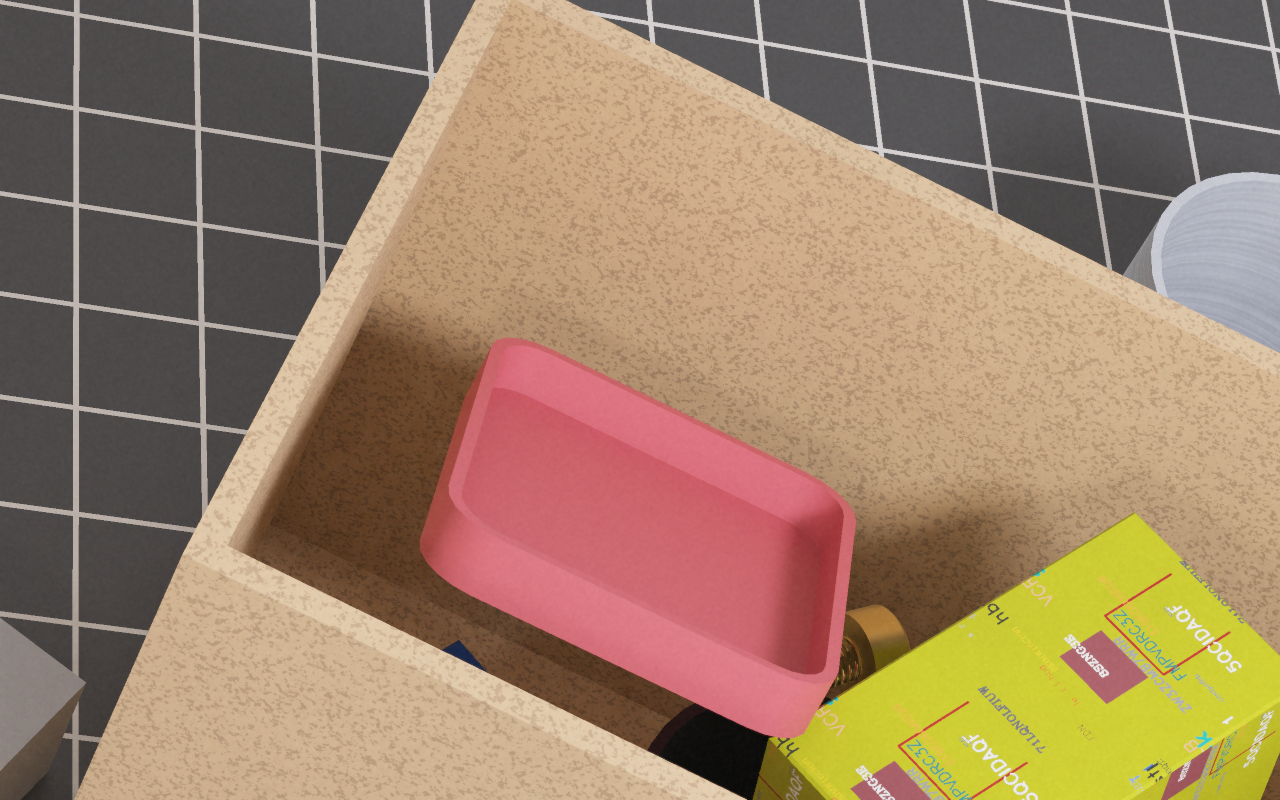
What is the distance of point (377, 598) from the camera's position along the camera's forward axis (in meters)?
1.33

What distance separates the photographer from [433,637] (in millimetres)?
1324

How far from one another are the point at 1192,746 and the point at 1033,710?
3.7 centimetres

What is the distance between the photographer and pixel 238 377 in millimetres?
1360

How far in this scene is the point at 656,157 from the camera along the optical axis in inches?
46.82

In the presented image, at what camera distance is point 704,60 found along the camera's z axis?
4.893 feet

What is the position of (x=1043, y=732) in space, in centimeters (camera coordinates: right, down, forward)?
(9.2, 7.6, 112.9)

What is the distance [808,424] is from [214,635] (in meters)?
0.23

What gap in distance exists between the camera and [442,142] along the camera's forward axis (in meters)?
1.18

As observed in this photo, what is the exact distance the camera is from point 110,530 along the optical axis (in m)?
1.31

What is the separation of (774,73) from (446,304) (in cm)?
27.5

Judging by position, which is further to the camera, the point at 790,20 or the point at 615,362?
the point at 790,20

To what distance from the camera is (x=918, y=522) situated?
1.25 m

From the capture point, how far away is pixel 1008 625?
1147mm

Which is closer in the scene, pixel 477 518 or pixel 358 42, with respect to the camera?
pixel 477 518

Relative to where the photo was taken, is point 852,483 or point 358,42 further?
point 358,42

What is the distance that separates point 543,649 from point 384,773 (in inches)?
10.35

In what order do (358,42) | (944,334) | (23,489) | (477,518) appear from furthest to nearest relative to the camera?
(358,42)
(23,489)
(944,334)
(477,518)

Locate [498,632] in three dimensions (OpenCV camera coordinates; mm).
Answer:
(-38, 62, 1331)

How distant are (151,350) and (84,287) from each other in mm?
26

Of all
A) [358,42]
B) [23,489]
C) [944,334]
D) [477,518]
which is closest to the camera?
[477,518]

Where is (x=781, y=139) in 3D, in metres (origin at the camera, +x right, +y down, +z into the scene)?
(0.033, -0.062, 1.172)

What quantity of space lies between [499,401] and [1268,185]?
0.30 m
